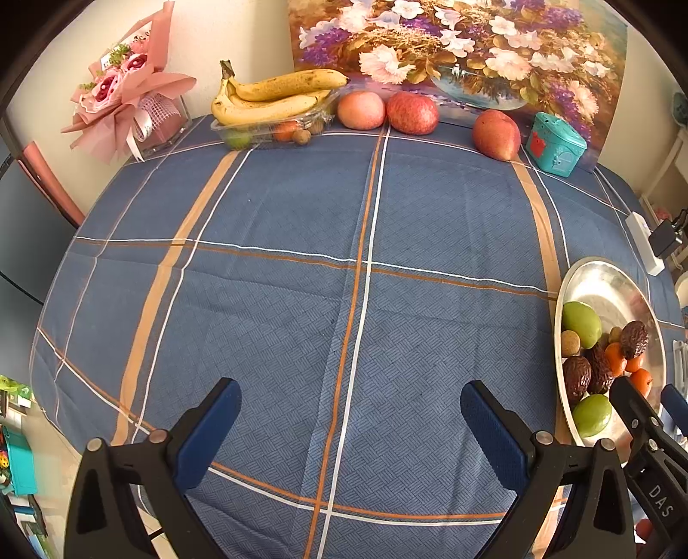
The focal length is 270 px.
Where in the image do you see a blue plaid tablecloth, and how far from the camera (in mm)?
(301, 259), 245 mm

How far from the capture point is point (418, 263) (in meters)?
0.237

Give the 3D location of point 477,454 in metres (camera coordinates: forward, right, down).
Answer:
(0.163, 0.101, 0.119)

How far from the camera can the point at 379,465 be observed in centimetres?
16.7

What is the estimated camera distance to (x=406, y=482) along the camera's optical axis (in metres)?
0.159

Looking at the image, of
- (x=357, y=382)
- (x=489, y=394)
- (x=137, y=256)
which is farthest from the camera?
(x=137, y=256)

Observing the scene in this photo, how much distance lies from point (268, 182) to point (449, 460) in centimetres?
34.9

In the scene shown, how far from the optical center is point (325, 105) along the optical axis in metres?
0.286

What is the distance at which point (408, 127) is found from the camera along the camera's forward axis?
313 mm

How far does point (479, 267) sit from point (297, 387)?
19.6cm

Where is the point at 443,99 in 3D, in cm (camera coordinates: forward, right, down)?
(31.3, 15.5, -32.9)

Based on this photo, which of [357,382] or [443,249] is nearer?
[357,382]

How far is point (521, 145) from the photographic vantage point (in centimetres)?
32.9

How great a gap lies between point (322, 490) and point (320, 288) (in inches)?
6.60

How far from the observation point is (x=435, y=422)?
178 mm

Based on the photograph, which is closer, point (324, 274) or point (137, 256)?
point (324, 274)

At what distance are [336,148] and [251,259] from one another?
197 millimetres

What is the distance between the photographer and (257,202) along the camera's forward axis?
0.928ft
